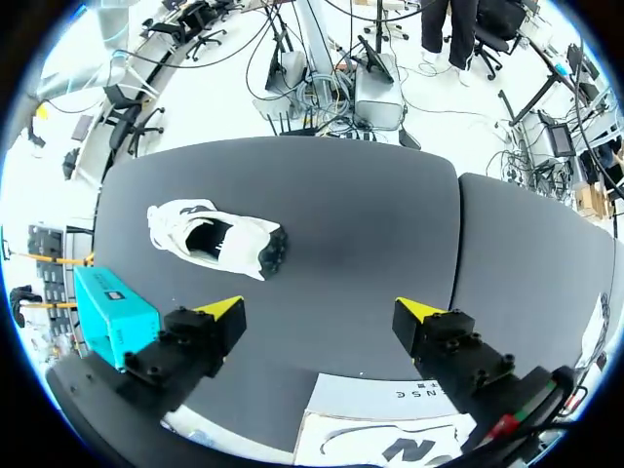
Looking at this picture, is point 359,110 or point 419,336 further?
point 359,110

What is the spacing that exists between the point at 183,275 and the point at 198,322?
14.53 inches

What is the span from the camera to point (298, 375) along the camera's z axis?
11.22 inches

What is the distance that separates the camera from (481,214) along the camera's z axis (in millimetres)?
264

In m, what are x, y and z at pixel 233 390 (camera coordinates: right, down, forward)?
(-0.172, 0.333, 0.301)

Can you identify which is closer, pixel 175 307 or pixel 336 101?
pixel 175 307

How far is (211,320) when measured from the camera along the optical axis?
6.7 centimetres

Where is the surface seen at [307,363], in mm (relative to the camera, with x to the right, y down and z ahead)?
(-15, 220, 286)

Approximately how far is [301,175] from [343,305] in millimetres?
213

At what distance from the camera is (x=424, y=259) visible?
0.276m

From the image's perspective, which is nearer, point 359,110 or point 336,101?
point 359,110

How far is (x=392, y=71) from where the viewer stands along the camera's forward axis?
74.2 centimetres

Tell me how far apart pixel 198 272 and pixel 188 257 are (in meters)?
0.132

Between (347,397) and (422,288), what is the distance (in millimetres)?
199

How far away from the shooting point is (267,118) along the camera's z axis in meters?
1.065

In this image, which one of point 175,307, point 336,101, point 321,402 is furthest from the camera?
point 336,101

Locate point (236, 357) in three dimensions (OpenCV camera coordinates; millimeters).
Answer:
(-150, 239, 308)

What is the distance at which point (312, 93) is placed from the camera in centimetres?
96.6

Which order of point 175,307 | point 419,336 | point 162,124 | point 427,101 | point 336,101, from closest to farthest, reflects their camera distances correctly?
point 419,336 < point 175,307 < point 336,101 < point 427,101 < point 162,124

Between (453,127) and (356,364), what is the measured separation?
1.420 meters

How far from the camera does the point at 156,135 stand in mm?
1520

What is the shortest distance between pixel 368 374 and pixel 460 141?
1.360m

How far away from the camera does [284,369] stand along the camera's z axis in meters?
0.291
